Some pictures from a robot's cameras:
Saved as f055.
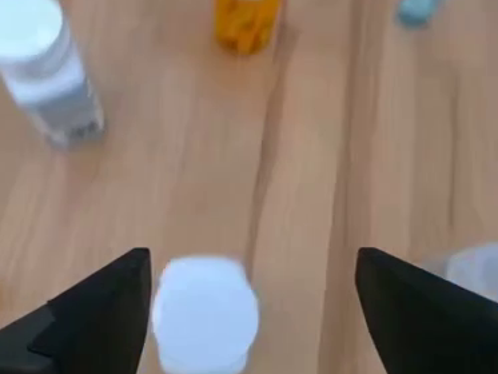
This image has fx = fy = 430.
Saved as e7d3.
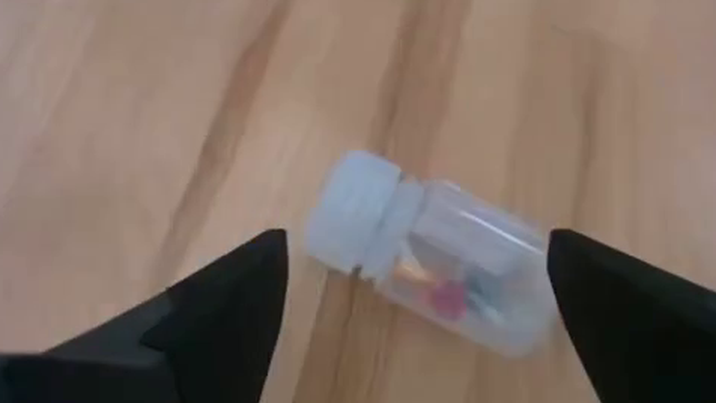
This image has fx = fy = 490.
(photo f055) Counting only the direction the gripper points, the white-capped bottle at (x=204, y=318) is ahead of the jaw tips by 3 cm.
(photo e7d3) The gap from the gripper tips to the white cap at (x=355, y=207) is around 3 cm.
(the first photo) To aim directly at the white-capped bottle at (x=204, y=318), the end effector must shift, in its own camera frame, down.
